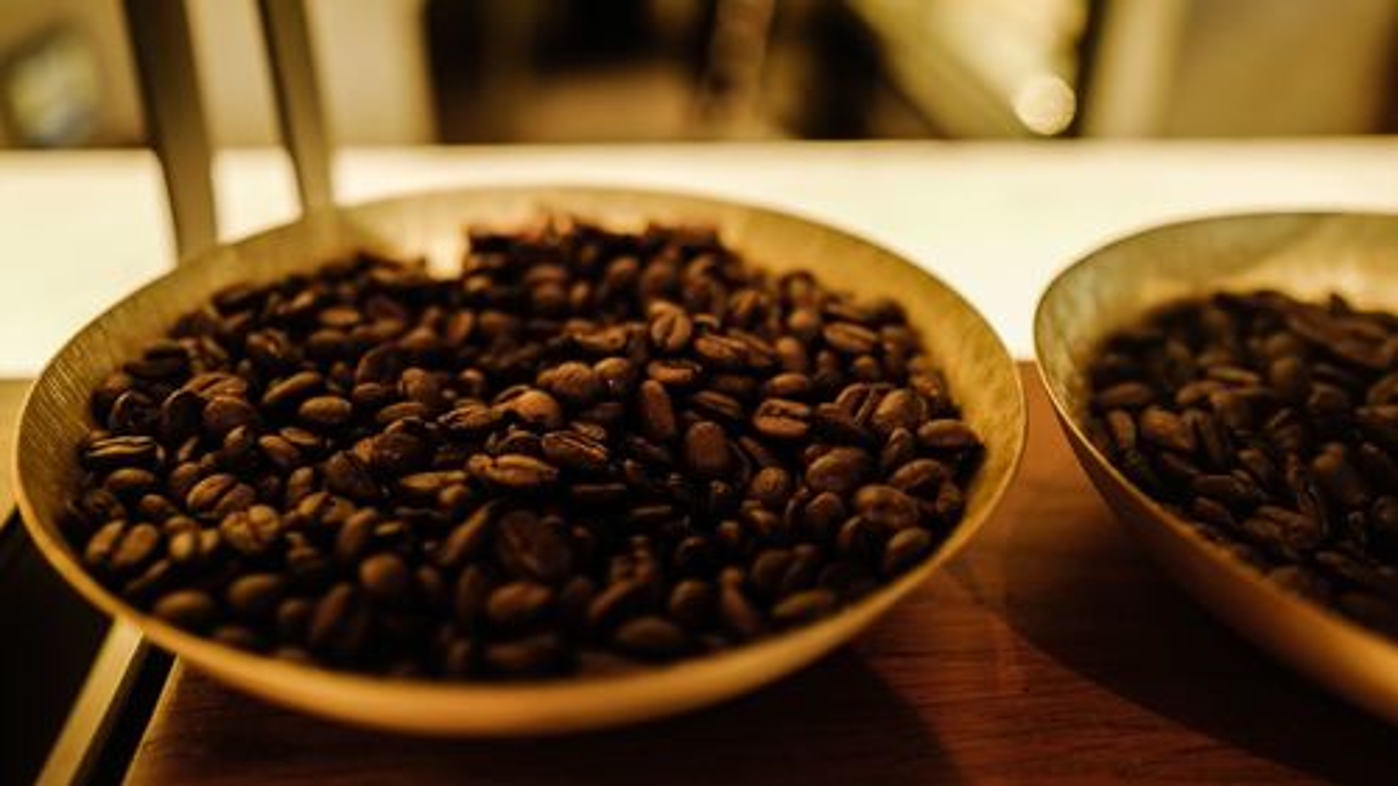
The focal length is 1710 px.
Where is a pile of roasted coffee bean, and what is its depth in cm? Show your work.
Location: (521, 460)
Endpoints: (76, 493), (974, 434)
Apparent size = √((974 − 76)² + (493 − 434)²) = 900 px
Actual size ≈ 13.7 cm
Distance from the camera = focal length × actual size / apparent size = 1710 × 13.7 / 900 = 26.0 cm
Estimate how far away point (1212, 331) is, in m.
0.32
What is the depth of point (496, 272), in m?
0.32
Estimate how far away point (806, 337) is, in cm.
29.6
